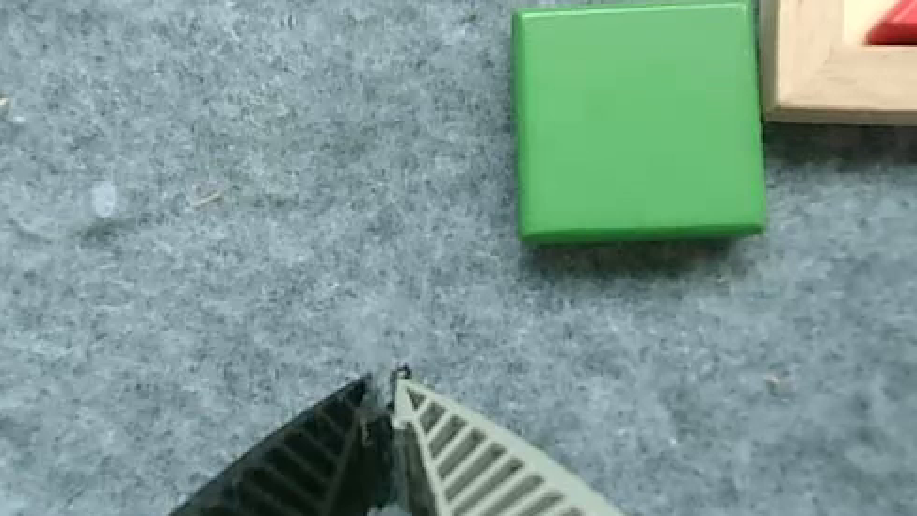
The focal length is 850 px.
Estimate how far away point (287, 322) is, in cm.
13.6
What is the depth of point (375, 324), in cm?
13.5
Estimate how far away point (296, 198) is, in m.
0.14
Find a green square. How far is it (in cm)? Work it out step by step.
Location: (637, 121)
Edges: (515, 127), (760, 116)
Size in the image = √((760 − 515)² + (127 − 116)²) = 245 px
Physical size ≈ 3.5 cm
Distance from the camera = focal length × physical size / size in the image = 850 × 3.5 / 245 = 12.1 cm
